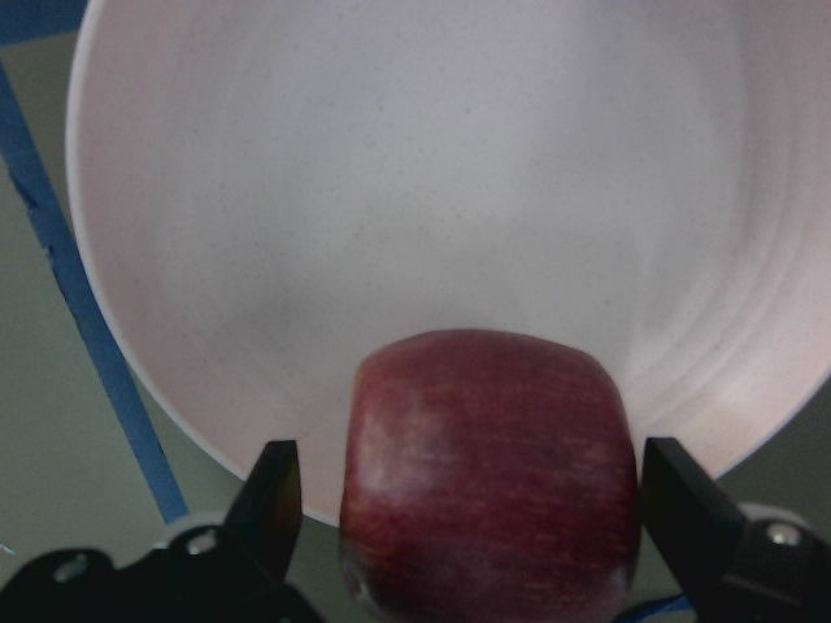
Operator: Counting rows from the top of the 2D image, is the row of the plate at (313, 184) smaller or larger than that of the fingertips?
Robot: smaller
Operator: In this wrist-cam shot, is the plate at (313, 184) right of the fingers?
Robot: nope
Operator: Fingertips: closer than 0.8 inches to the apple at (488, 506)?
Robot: nope
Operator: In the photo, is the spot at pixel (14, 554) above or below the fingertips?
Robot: below
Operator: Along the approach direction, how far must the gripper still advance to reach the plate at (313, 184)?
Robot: 14 millimetres
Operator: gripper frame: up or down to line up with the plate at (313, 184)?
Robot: up
